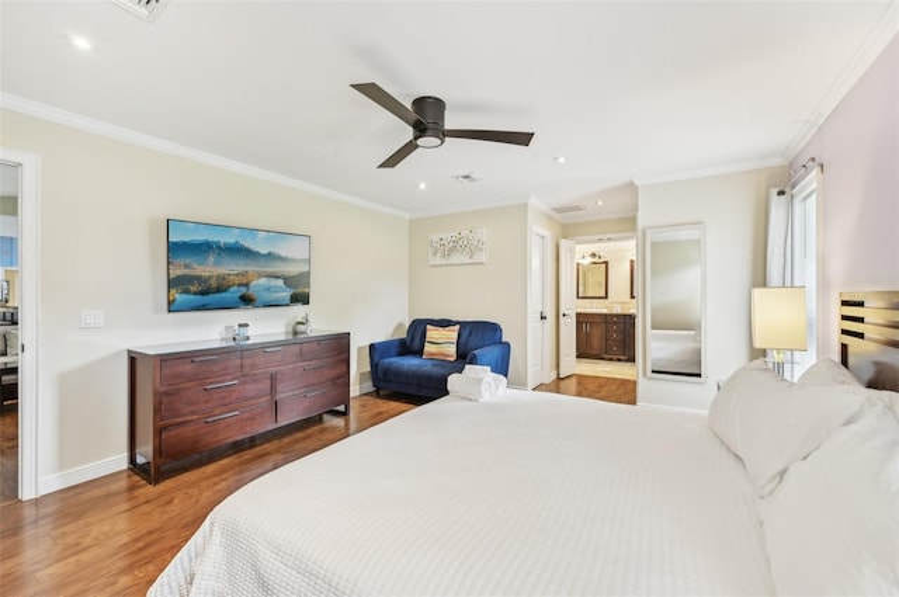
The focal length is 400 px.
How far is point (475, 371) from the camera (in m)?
2.52
